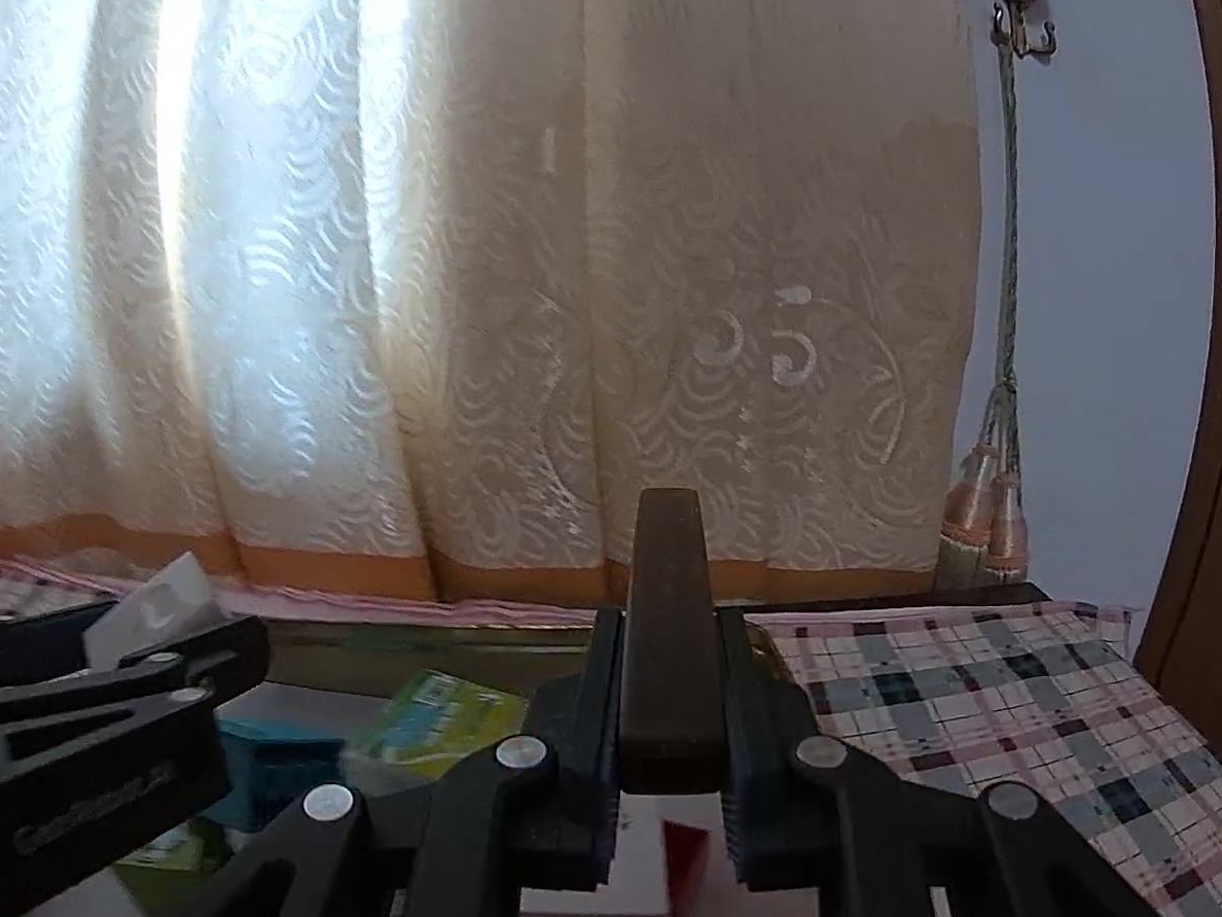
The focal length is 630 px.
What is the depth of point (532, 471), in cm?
33.3
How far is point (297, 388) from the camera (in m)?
0.300
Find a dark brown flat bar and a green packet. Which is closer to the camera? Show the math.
Dark brown flat bar: at (671, 571), depth ≈ 12.3 cm
Green packet: at (439, 715), depth ≈ 20.2 cm
Depths: 12.3 < 20.2
Answer: dark brown flat bar
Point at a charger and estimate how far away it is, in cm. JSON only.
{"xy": [162, 602], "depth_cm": 13.2}
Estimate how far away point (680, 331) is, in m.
0.307
